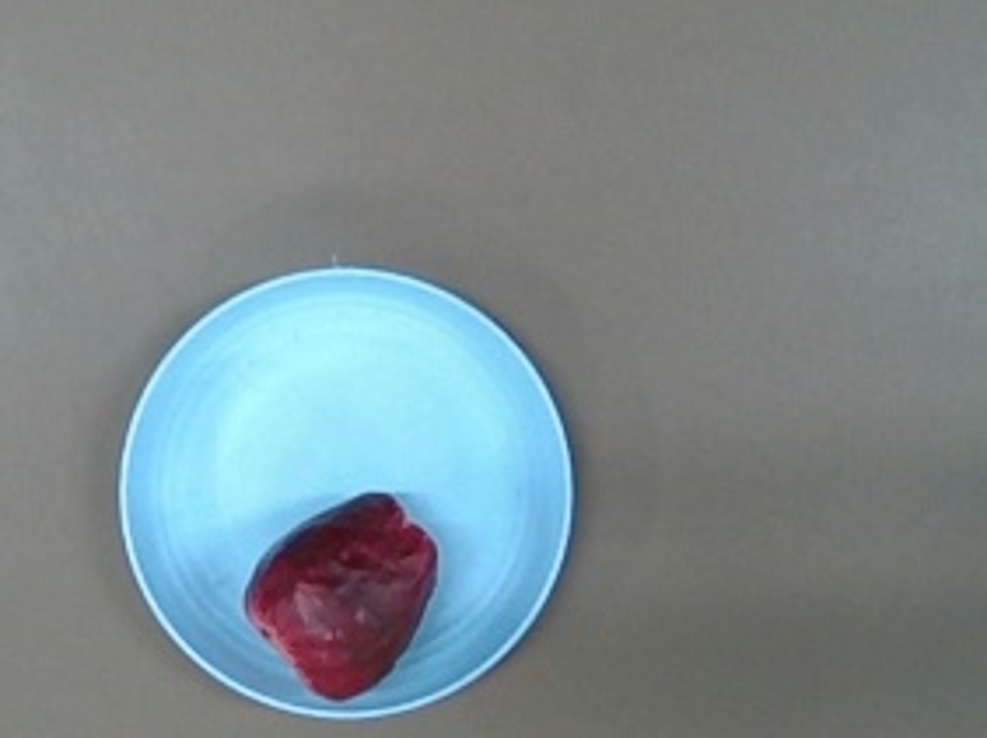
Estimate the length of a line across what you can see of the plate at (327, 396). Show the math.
Actual size ≈ 20.1 cm
Opposite edges: (117, 493), (572, 493)
Size in pixels = 572 - 117 = 455 px
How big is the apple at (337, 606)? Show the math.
Actual size ≈ 7.7 cm
Opposite edges: (284, 660), (417, 526)
Size in pixels = √((417 - 284)² + (660 - 526)²) = 189 px
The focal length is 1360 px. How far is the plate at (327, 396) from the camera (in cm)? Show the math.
Depth = focal length · actual size / size in pixels = 1360 · 20.1 / 455 = 60.1 cm
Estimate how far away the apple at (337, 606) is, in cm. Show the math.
Depth = focal length · actual size / size in pixels = 1360 · 7.7 / 189 = 55.4 cm
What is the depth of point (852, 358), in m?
0.617
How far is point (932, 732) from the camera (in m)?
0.620
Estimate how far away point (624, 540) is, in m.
0.621
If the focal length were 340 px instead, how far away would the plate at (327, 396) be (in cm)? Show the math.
Depth = focal length · actual size / size in pixels = 340 · 20.1 / 455 = 15.0 cm
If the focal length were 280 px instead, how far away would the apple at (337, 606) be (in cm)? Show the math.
Depth = focal length · actual size / size in pixels = 280 · 7.7 / 189 = 11.4 cm
